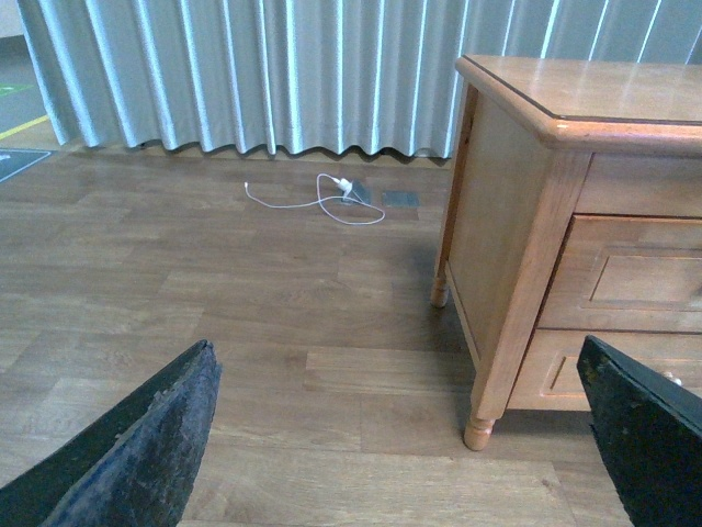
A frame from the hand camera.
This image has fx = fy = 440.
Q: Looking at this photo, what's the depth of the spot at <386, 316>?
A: 94.2 cm
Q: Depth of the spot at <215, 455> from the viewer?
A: 65.1 cm
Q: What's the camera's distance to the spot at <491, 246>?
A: 57.6 cm
